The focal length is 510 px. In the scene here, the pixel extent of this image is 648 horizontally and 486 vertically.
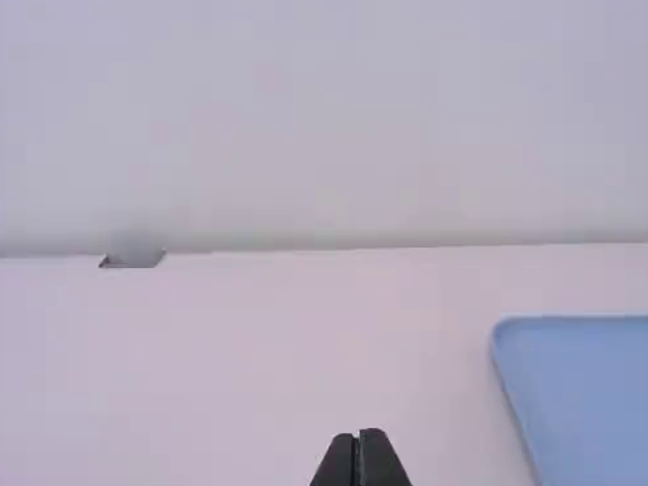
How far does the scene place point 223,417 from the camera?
36.0cm

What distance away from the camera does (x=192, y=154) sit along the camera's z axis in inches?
22.19

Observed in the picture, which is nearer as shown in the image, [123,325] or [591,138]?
[123,325]

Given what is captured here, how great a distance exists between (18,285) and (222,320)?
237mm

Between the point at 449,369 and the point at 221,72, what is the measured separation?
363 mm

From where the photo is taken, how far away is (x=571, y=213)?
57.1 cm

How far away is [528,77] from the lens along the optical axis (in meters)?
0.508

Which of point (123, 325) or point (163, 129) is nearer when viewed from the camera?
point (123, 325)

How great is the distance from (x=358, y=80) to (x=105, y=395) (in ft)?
1.209

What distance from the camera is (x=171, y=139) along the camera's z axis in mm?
558

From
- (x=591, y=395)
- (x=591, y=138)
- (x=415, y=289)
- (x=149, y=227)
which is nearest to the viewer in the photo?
(x=591, y=395)

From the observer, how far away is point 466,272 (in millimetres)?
519

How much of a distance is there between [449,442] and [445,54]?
0.367 m

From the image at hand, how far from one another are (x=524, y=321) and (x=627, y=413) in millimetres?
113

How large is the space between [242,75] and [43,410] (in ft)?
1.147

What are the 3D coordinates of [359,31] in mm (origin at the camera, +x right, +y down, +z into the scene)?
(35, -204, 499)

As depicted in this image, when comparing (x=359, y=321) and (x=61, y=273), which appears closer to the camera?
(x=359, y=321)

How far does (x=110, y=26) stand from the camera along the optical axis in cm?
51.2

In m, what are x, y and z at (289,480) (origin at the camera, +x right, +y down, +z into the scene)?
(-0.021, 0.148, 0.308)

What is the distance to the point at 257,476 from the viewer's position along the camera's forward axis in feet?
1.027

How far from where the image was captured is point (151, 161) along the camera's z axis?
1.870 ft

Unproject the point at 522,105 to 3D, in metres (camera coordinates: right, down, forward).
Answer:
(0.206, -0.143, 0.520)

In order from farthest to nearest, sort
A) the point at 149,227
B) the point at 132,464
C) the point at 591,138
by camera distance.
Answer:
the point at 149,227
the point at 591,138
the point at 132,464
